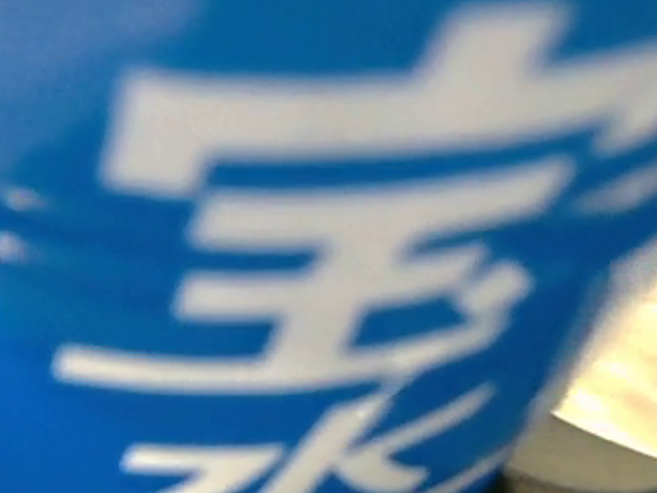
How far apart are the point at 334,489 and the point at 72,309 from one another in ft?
0.086

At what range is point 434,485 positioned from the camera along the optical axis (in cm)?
6.8

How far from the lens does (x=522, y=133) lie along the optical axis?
0.151ft

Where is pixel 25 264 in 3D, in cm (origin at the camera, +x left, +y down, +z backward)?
(1.7, 0.1, -4.3)

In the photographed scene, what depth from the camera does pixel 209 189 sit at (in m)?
0.042

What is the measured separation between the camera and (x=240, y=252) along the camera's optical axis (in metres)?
0.045

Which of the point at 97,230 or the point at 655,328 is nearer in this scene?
the point at 97,230

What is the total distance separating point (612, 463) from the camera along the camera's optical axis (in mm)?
76

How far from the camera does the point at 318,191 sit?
0.143 feet

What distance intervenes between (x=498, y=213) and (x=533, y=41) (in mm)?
11

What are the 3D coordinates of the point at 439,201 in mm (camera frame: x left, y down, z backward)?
(-6, -3, -47)

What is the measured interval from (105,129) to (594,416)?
274mm

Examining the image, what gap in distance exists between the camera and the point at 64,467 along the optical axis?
2.06 inches

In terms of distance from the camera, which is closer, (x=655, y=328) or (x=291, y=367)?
(x=291, y=367)

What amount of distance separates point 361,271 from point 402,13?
0.050 feet

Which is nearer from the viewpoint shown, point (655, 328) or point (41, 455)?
point (41, 455)

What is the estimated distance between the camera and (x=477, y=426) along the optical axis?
0.065m

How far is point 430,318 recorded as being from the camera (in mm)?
53

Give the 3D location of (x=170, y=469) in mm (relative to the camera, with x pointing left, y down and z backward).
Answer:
(11, 15, -54)
